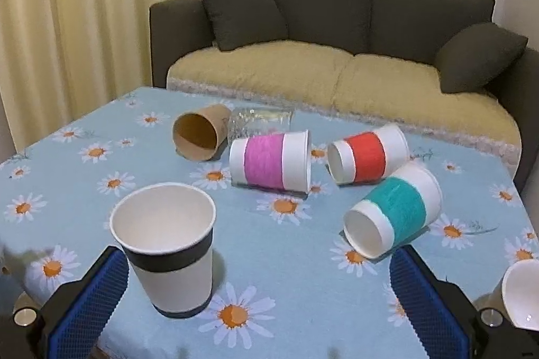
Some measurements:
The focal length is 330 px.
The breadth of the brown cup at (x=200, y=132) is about 82 millimeters.
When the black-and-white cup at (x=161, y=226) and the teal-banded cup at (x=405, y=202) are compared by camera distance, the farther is the teal-banded cup.
